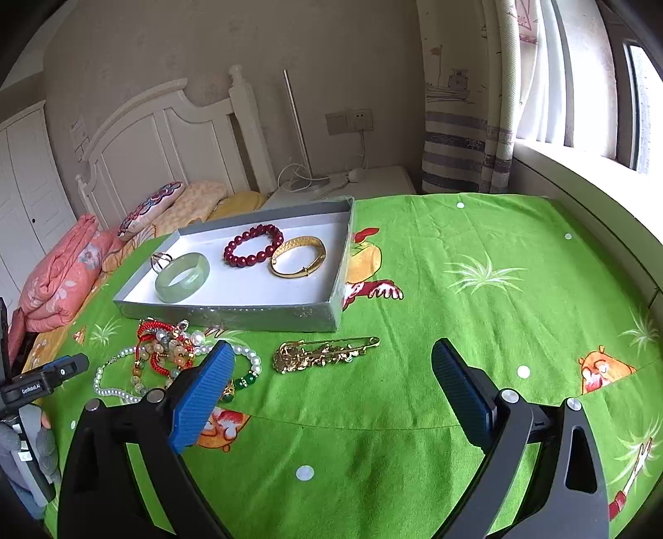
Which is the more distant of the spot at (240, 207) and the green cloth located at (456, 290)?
the spot at (240, 207)
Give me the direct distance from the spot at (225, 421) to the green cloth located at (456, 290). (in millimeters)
199 millimetres
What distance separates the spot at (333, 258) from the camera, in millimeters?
252 millimetres
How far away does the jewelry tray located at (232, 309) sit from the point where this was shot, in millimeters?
183 millimetres
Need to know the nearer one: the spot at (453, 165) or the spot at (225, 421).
the spot at (225, 421)
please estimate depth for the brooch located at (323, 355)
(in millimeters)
168 millimetres
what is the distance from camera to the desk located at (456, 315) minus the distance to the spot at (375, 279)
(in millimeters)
-51 millimetres
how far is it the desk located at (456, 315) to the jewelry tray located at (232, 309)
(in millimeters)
168 millimetres
